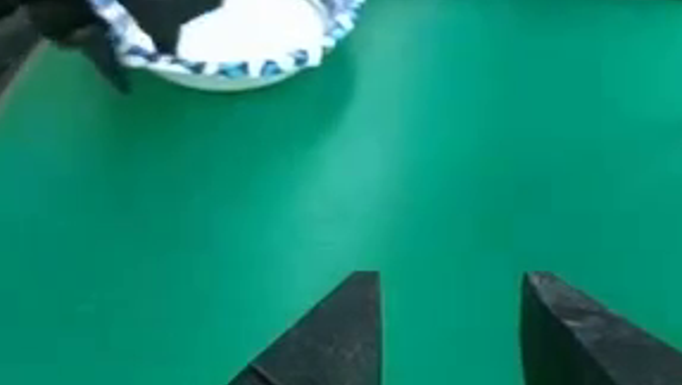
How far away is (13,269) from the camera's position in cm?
39.4

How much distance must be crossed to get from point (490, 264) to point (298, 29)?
0.229 m

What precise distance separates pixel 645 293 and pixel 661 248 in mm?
36

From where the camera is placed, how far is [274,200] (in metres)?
0.433

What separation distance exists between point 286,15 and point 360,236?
0.688 ft

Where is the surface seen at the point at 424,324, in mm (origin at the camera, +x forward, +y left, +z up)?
(372, -41, -63)

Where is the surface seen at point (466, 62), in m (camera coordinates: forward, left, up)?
(0.535, -0.088, 0.090)

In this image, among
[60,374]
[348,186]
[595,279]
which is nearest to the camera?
[60,374]

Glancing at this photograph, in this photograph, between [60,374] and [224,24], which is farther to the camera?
[224,24]

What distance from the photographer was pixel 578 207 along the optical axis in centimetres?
43.3

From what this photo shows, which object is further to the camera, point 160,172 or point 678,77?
point 678,77

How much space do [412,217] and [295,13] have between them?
202mm

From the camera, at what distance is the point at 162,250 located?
0.405 meters

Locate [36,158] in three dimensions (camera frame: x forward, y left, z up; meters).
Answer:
(0.455, 0.172, 0.020)

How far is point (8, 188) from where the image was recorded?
0.436 meters

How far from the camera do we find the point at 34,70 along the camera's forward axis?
51.8 cm

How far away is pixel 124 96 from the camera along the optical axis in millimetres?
499

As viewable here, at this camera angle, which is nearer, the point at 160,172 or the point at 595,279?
the point at 595,279

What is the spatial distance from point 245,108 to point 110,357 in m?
0.190

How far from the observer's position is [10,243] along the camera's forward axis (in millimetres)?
406

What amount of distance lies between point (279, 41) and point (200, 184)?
0.457 feet

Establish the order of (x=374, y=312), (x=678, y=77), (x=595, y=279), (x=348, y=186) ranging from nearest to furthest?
(x=374, y=312), (x=595, y=279), (x=348, y=186), (x=678, y=77)

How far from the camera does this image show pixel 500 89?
1.688 ft
